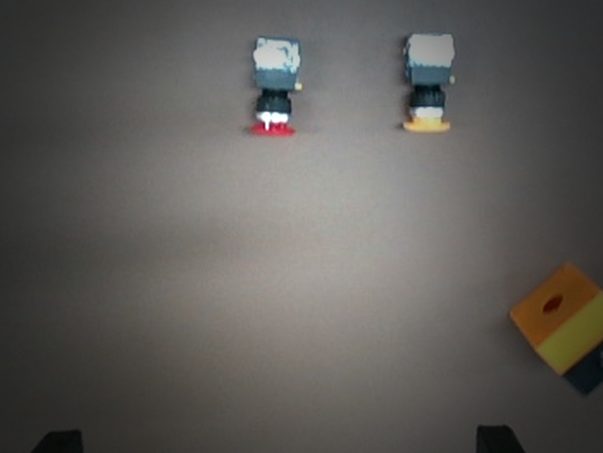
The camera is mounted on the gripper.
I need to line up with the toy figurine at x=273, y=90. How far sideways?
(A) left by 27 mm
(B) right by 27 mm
A
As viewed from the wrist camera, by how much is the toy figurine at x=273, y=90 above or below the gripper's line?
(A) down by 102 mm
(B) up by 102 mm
B
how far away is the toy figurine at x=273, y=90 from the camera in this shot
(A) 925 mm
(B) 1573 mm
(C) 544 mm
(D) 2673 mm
C
